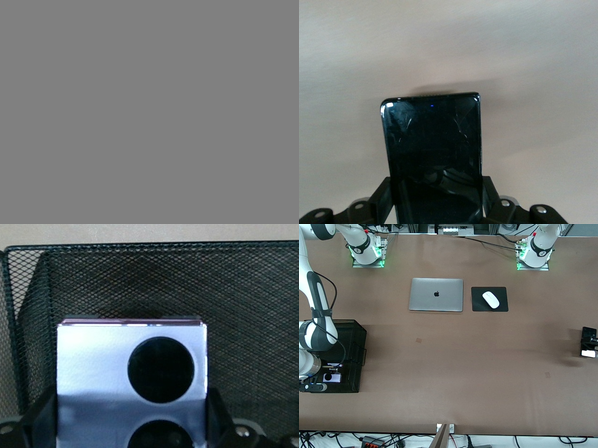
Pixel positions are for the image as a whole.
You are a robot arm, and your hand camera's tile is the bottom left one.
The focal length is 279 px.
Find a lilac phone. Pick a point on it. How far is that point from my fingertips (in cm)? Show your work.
Where the fingertips would meet: at (135, 396), depth ≈ 16.4 cm
Lilac phone: at (131, 390), depth ≈ 13.6 cm
Forward = object depth - fingertip depth = 13.6 - 16.4 = -2.8 cm
Right of the fingertips ≈ 0.0 cm
Down from the fingertips ≈ -1.3 cm
Distance = sqrt(forward^2 + right^2 + down^2) = sqrt((-2.8)^2 + 0.0^2 + (-1.3)^2) = 3.1 cm
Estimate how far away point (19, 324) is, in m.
0.192
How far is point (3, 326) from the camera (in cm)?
17.0
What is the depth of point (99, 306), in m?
0.248
